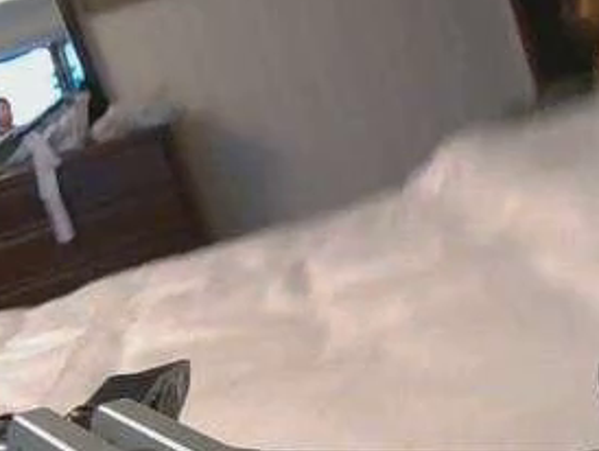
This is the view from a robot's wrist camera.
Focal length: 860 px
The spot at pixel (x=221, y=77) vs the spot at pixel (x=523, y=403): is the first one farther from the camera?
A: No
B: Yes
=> B
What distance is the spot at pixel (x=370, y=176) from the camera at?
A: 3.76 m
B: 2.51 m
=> A
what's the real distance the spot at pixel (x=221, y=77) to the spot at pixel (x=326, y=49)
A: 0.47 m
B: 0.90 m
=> A
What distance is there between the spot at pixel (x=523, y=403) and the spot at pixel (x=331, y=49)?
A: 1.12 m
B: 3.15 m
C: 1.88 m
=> B
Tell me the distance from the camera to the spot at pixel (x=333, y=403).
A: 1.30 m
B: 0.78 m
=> B
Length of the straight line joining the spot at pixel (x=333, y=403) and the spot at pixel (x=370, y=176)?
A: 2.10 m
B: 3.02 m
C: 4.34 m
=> B
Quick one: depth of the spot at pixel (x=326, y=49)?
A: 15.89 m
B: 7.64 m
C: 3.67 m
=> C
